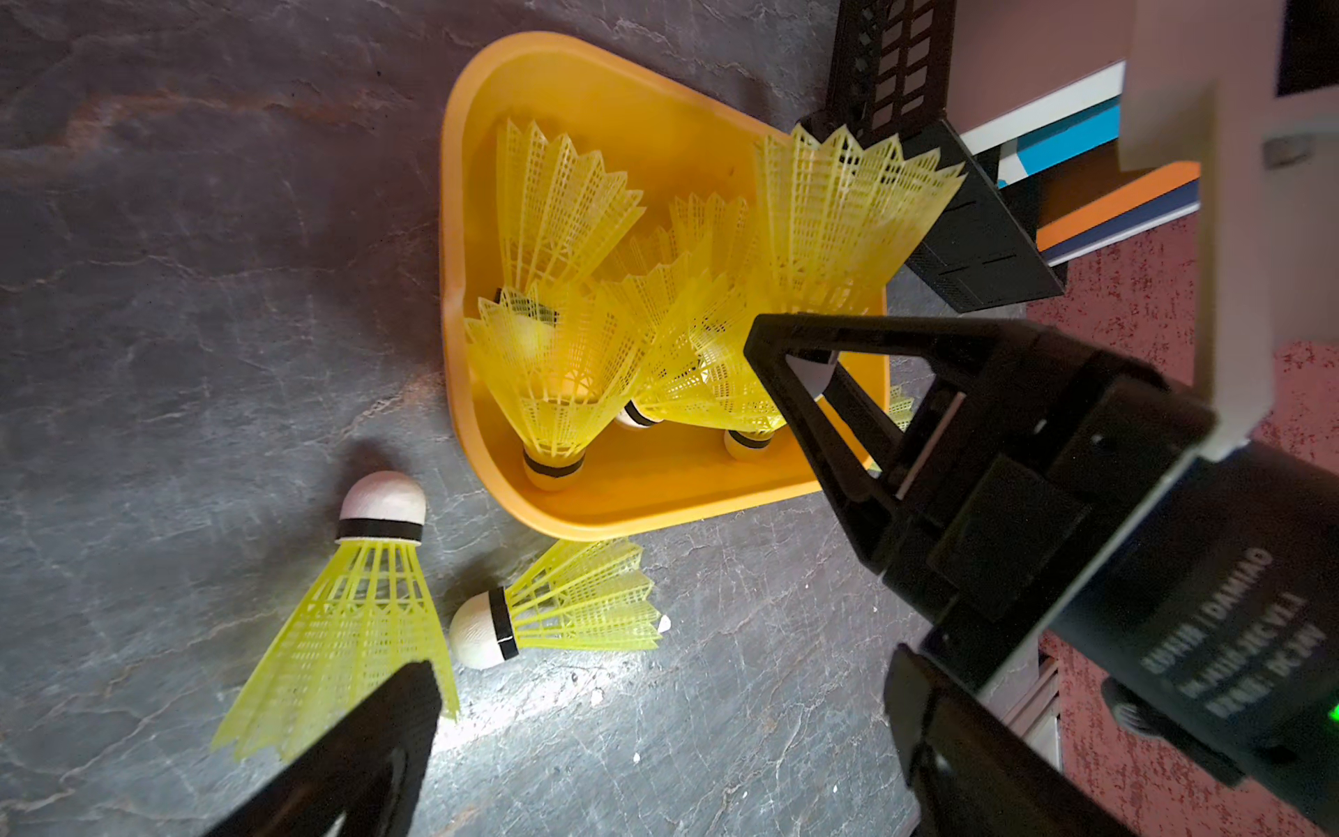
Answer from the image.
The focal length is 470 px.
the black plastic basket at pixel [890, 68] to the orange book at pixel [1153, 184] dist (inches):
7.6
